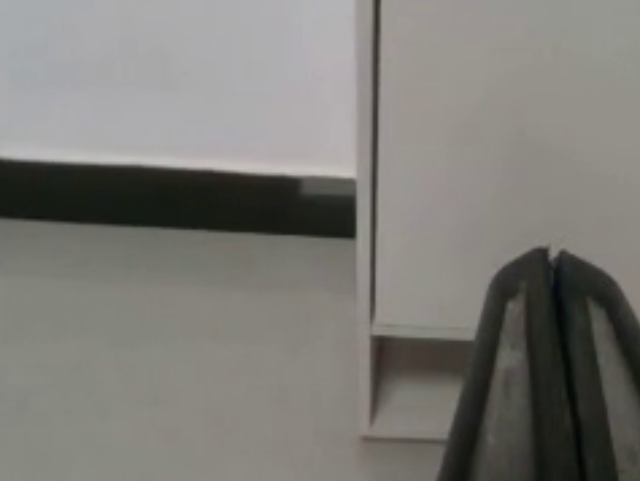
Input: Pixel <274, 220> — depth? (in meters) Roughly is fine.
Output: Estimated at 0.90 meters.
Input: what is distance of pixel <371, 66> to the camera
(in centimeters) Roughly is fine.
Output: It's 47 centimeters away.
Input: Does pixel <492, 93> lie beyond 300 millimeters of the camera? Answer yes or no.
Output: yes
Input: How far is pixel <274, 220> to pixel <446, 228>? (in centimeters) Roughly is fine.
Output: The distance is about 37 centimeters.
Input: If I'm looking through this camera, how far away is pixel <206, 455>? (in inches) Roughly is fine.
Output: Around 28 inches.
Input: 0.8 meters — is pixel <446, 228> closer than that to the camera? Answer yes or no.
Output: yes
